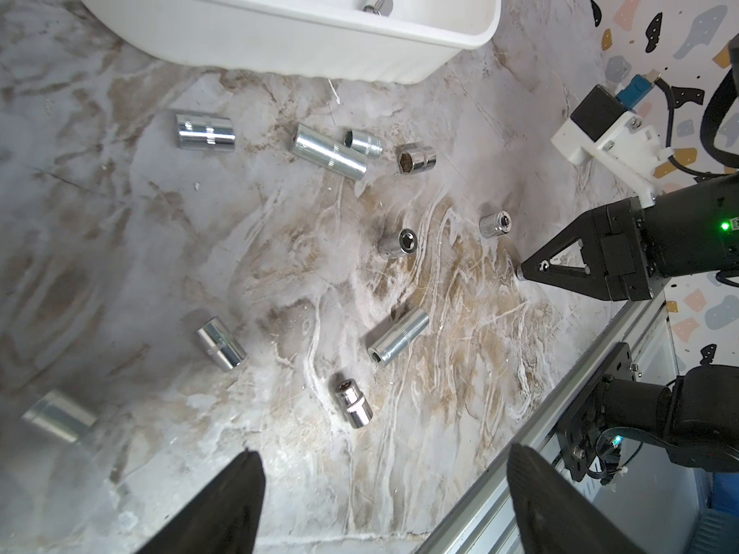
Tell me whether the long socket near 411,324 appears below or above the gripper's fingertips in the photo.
Above

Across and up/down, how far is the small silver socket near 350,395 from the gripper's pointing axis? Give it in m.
left: 0.023 / down: 0.054

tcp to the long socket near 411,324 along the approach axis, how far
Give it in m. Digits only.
0.122

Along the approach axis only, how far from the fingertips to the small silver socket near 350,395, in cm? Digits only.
8.1

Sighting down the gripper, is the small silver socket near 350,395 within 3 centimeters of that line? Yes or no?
No

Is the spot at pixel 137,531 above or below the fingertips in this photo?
Below

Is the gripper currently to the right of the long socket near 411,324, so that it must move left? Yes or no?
No

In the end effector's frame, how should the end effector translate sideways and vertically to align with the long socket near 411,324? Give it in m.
right: 0.017 / down: 0.032

